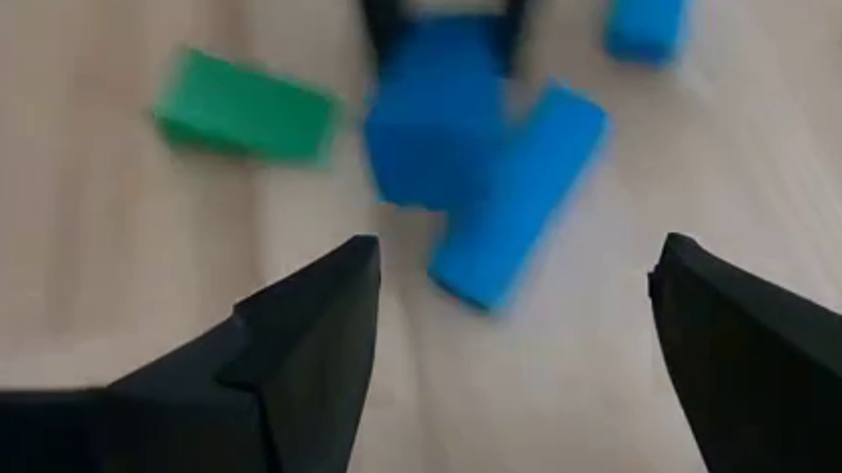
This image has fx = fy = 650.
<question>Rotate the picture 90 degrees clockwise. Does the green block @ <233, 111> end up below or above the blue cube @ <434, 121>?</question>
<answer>above</answer>
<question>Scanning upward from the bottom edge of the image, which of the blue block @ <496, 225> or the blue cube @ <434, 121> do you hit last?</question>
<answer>the blue cube</answer>
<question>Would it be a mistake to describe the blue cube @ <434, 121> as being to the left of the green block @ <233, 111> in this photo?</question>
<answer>yes</answer>
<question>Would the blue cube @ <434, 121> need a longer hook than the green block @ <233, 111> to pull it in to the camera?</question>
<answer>no</answer>
